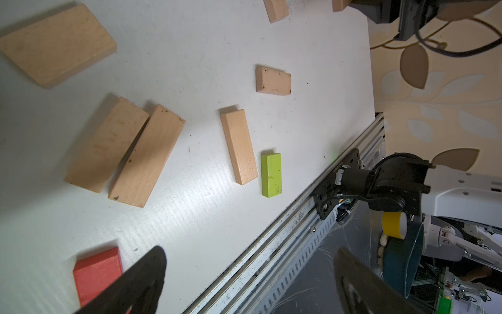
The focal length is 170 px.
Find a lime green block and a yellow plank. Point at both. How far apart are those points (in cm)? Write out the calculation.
Lime green block: pixel (271, 159), depth: about 25.5 cm
Yellow plank: pixel (133, 186), depth: about 15.5 cm
Difference across the image: about 13.6 cm
Depth difference = 25.5 - 15.5 = 10.0 cm
Straight-line distance = sqrt(difference across the image^2 + depth difference^2) = sqrt(13.6^2 + 10.0^2) = 16.9 cm
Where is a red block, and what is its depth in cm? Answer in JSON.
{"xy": [98, 269], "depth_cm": 14.5}
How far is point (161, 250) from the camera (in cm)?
9.1
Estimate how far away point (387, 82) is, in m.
0.511
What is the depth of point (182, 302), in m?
0.205
